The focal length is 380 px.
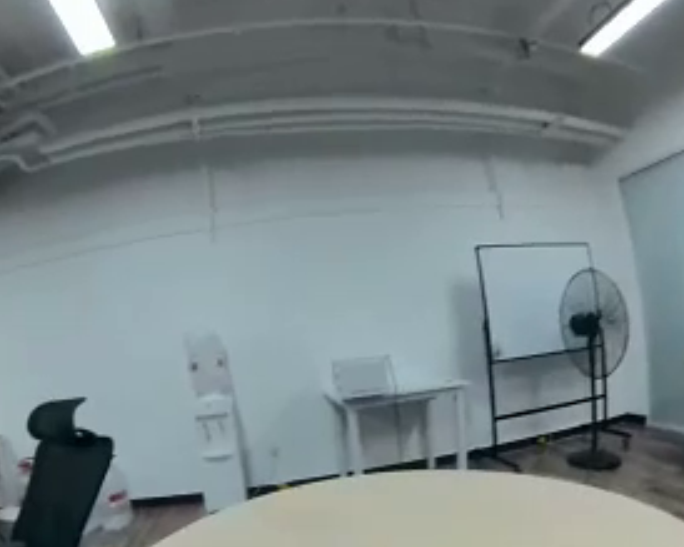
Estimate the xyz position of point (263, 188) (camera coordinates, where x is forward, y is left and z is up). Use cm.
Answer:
(293.8, 58.4, 66.7)

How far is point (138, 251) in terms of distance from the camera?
2607 millimetres

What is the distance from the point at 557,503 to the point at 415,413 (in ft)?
7.449

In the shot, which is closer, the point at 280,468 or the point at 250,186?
the point at 280,468

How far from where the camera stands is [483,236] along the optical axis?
10.755 ft

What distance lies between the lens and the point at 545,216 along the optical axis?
3485 mm

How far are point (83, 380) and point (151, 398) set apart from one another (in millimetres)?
555

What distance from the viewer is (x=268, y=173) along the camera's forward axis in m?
2.978

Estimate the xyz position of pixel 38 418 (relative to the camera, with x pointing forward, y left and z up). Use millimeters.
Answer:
(1008, 1084, -472)

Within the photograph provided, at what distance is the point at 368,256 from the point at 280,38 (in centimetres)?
176.9

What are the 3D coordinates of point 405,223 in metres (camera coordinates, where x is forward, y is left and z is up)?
(3.136, -0.505, 0.399)

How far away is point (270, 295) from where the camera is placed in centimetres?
275.3

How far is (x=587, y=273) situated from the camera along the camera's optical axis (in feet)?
9.146

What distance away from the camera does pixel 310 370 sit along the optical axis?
2698 millimetres

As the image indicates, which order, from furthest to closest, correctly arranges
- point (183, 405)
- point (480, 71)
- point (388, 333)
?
point (480, 71), point (388, 333), point (183, 405)

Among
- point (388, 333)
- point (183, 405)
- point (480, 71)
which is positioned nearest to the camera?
point (183, 405)

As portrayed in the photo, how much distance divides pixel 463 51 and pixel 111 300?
11.032 ft

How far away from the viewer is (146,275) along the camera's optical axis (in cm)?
257.7

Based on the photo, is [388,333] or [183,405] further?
[388,333]

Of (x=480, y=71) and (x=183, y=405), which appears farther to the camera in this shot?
(x=480, y=71)

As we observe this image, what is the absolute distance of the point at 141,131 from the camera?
2.366 metres

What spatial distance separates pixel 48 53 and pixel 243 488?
11.329ft

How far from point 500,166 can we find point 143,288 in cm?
319.6
